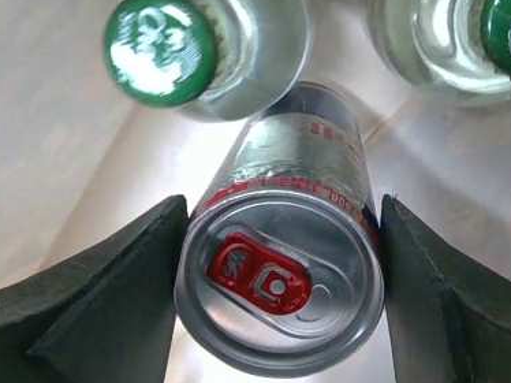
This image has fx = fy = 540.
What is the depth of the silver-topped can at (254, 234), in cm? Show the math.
True span ≈ 4.5 cm
Opposite edges: (185, 242), (374, 221)
Apparent span = √((374 − 185)² + (242 − 221)²) = 190 px
Distance from the camera = focal length × true span ÷ apparent span = 540 × 4.5 ÷ 190 = 12.8 cm
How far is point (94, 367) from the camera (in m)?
0.084
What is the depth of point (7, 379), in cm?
6.0
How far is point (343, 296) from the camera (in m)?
0.129
